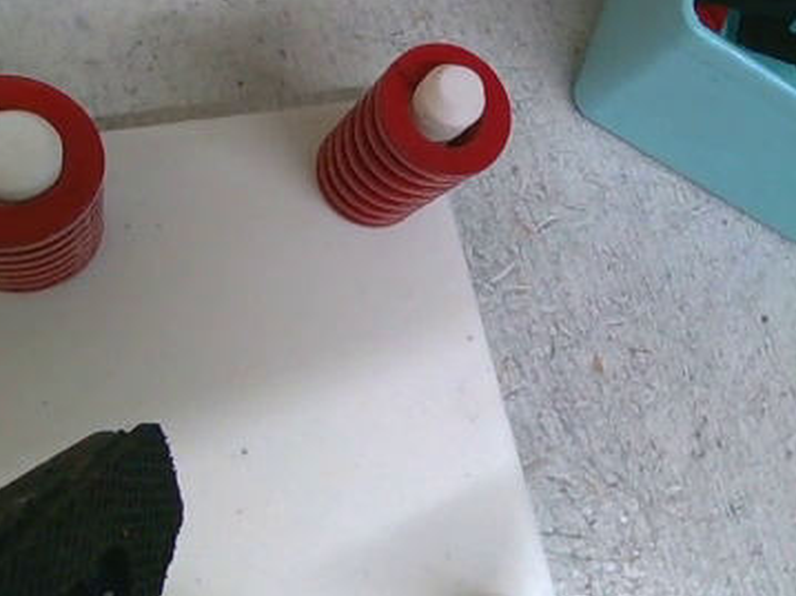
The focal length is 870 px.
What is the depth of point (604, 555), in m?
0.242
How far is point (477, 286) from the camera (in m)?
0.248
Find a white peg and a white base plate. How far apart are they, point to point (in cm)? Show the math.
White peg: at (14, 153), depth ≈ 13.7 cm
White base plate: at (304, 353), depth ≈ 20.8 cm
Difference across the image ≈ 5.4 cm
Depth difference = 20.8 − 13.7 = 7.1 cm
Total distance = √(difference across the image² + depth difference²) = √(5.4² + 7.1²) = 8.9 cm
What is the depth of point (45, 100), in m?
0.146
